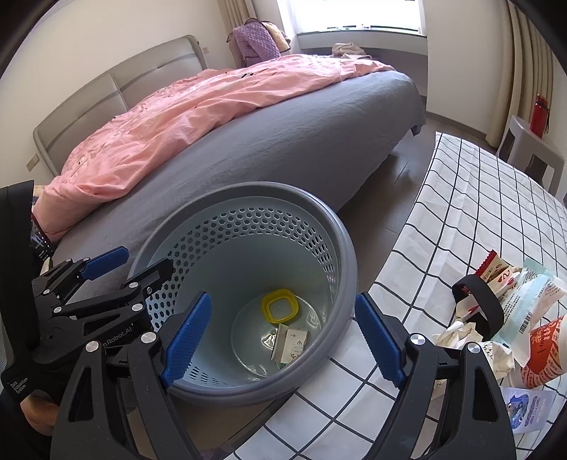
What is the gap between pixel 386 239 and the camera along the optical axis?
29.77 inches

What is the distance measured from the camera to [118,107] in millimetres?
1244

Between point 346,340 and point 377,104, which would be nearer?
point 346,340

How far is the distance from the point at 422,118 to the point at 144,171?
118.6 cm

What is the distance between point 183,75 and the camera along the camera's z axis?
4.982 ft

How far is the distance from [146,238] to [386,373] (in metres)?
0.317

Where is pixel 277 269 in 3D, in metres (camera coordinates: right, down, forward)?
(-0.012, 0.058, 0.385)

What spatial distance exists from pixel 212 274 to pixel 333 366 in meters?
0.268

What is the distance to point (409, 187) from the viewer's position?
0.902 m

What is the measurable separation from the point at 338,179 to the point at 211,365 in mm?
473

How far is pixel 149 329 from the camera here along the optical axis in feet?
0.330

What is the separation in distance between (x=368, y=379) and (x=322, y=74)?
2.319ft

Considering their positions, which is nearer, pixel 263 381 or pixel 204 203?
pixel 263 381

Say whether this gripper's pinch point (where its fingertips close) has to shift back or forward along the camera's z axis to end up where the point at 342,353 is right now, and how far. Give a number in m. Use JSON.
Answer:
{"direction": "forward", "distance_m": 0.023}

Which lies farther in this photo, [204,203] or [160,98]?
[160,98]

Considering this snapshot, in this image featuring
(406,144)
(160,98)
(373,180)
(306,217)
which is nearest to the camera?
(306,217)

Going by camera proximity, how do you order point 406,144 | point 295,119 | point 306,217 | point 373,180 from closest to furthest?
point 306,217
point 295,119
point 373,180
point 406,144

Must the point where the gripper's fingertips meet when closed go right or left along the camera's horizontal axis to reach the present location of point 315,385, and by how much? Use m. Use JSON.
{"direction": "right", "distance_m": 0.024}

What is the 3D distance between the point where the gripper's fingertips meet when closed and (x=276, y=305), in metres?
0.321

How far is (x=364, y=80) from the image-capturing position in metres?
0.554

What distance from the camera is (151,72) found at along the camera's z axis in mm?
1293

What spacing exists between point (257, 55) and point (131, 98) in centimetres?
118.1

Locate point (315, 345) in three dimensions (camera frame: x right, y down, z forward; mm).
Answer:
(22, 78, 142)

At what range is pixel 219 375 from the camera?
24.3 cm

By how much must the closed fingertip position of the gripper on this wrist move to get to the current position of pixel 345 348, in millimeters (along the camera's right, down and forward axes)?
(49, 53, 26)

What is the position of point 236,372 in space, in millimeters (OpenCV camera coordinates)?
(-84, 238, 324)

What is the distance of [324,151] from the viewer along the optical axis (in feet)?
1.410
